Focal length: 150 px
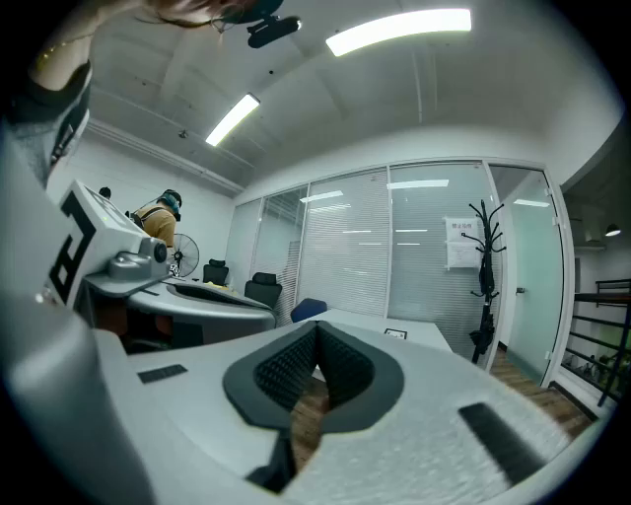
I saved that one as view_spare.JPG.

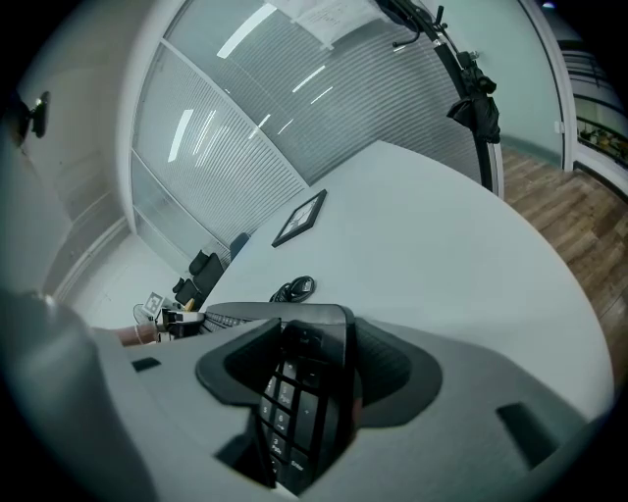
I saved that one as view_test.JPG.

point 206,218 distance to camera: 1.17m
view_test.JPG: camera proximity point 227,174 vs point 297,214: Point 297,214
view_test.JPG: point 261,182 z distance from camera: 0.86m
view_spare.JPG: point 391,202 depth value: 1.44m
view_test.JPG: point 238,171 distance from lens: 0.83m
